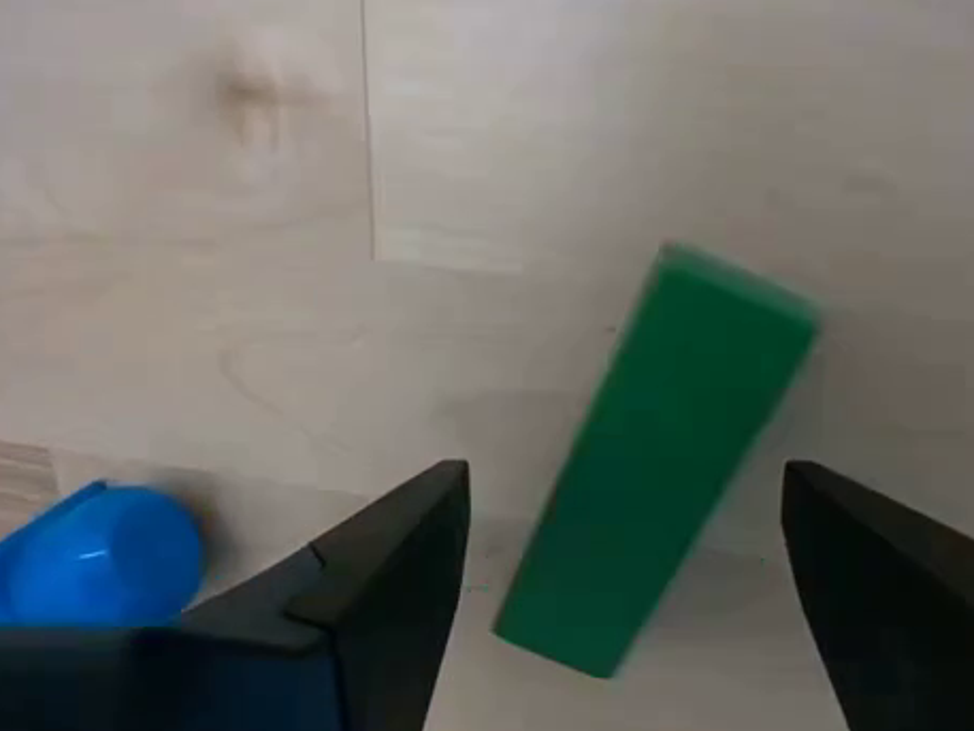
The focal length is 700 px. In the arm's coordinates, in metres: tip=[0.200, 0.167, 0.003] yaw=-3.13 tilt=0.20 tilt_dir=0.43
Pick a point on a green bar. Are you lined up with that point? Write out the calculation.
Green bar: at (661, 457)
Spot straight below the gripper: (629, 484)
Error right in the image ~ 0.005 m
Error up in the image ~ 0.006 m
Image right, in the arm's axes = (cos(yaw), sin(yaw)) = (cos(-3.13), sin(-3.13)) = (-1.000, -0.012)
Image up, in the arm's axes = (-sin(yaw), cos(yaw)) = (0.012, -1.000)
Move = error right * image right + error up * image up = 0.005 * (-1.000, -0.012) + 0.006 * (0.012, -1.000) = (-0.005, -0.006) m
New position = tip + move = (0.200, 0.167) + (-0.005, -0.006) = (0.195, 0.161) m
Length of the move = sqrt((-0.005)**2 + (-0.006)**2) = 0.008 m
Lined up (within 0.02 m)? 0.008 < 0.02, so yes
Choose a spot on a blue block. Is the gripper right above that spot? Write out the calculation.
Blue block: at (58, 565)
Spot straight below the gripper: (629, 484)
Error right in the image ~ -0.098 m
Error up in the image ~ -0.020 m
Image right, in the arm's axes = (cos(yaw), sin(yaw)) = (cos(-3.13), sin(-3.13)) = (-1.000, -0.012)
Image up, in the arm's axes = (-sin(yaw), cos(yaw)) = (0.012, -1.000)
Move = error right * image right + error up * image up = -0.098 * (-1.000, -0.012) + (-0.020) * (0.012, -1.000) = (0.098, 0.021) m
New position = tip + move = (0.200, 0.167) + (0.098, 0.021) = (0.298, 0.188) m
Length of the move = sqrt(0.098**2 + 0.021**2) = 0.100 m
Lined up (within 0.02 m)? 0.100 >= 0.02, so no
